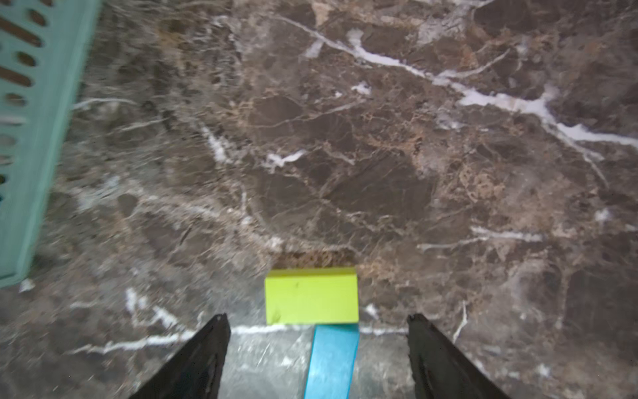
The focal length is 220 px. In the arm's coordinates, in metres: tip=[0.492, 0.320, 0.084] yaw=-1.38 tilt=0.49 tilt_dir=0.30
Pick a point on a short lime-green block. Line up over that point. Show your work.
Short lime-green block: at (309, 295)
Going straight down, the gripper lands at: (322, 285)
Gap right in the image ~ -0.008 m
Gap up in the image ~ -0.007 m
Image right, in the arm's axes = (cos(yaw), sin(yaw)) = (cos(-1.38), sin(-1.38)) = (0.190, -0.982)
Image up, in the arm's axes = (-sin(yaw), cos(yaw)) = (0.982, 0.190)
Move = gap right * image right + gap up * image up = -0.008 * (0.190, -0.982) + (-0.007) * (0.982, 0.190) = (-0.008, 0.007) m
Target = tip + move = (0.492, 0.320) + (-0.008, 0.007) = (0.484, 0.327) m
Length of the move = sqrt((-0.008)**2 + 0.007**2) = 0.011 m
Lined up before moving (within 0.02 m)? 0.011 < 0.02, so yes
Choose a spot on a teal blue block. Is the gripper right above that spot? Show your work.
Teal blue block: at (335, 344)
Going straight down, the gripper lands at: (322, 285)
Gap right in the image ~ 0.008 m
Gap up in the image ~ -0.036 m
Image right, in the arm's axes = (cos(yaw), sin(yaw)) = (cos(-1.38), sin(-1.38)) = (0.190, -0.982)
Image up, in the arm's axes = (-sin(yaw), cos(yaw)) = (0.982, 0.190)
Move = gap right * image right + gap up * image up = 0.008 * (0.190, -0.982) + (-0.036) * (0.982, 0.190) = (-0.034, -0.015) m
Target = tip + move = (0.492, 0.320) + (-0.034, -0.015) = (0.458, 0.305) m
Length of the move = sqrt((-0.034)**2 + (-0.015)**2) = 0.037 m
Lined up (within 0.02 m)? 0.037 >= 0.02, so no
